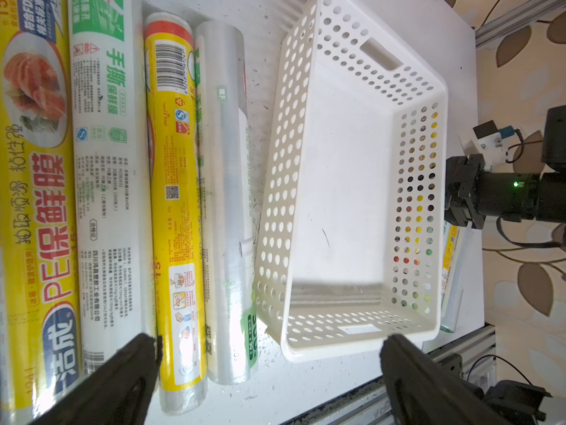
Query: Let me know the depth of the barcode at (172, 193).
[A] 7.4 in
[B] 12.1 in
[C] 19.9 in
[D] 4.5 in
Result: [A] 7.4 in
Query: What's the camera's distance to the point at (214, 62)?
[A] 11.5 in
[B] 8.0 in
[C] 16.5 in
Result: [B] 8.0 in
Query: So how far is the point at (264, 284) from the barcode at (172, 193)?
[A] 4.7 in
[B] 3.2 in
[C] 6.8 in
Result: [A] 4.7 in
Query: For this image, determine the depth of the point at (512, 114).
[A] 25.2 in
[B] 72.0 in
[C] 42.6 in
Result: [A] 25.2 in
Query: How far away does the point at (259, 374) sit from the point where this was shot?
[A] 10.6 in
[B] 20.0 in
Result: [A] 10.6 in
Query: Say whether the point at (536, 345) sits closer to the lens than the point at (286, 155) does.
[A] No
[B] Yes
Result: [A] No
